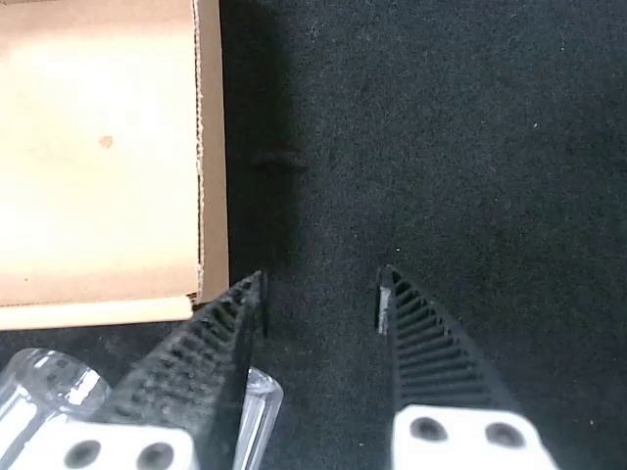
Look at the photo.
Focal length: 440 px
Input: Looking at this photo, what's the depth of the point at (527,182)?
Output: about 17.9 centimeters
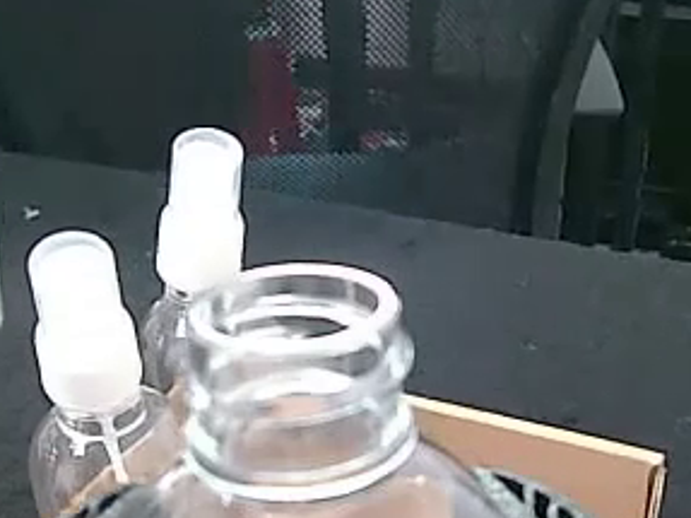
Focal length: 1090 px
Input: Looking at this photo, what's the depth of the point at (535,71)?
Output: about 61.8 centimeters
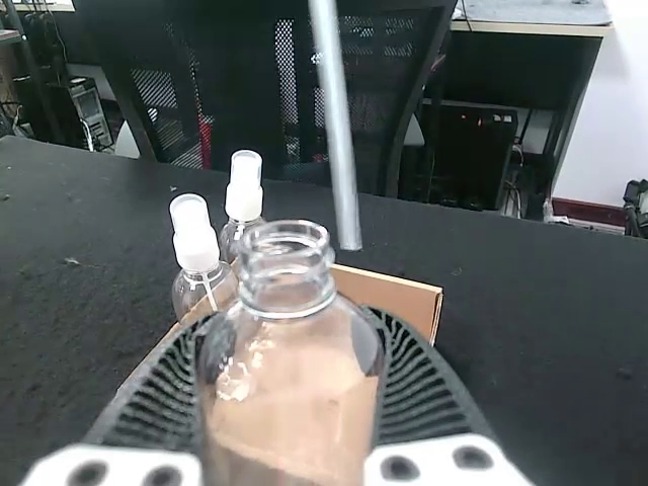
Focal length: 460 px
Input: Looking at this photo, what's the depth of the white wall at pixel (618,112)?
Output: about 161.1 centimeters
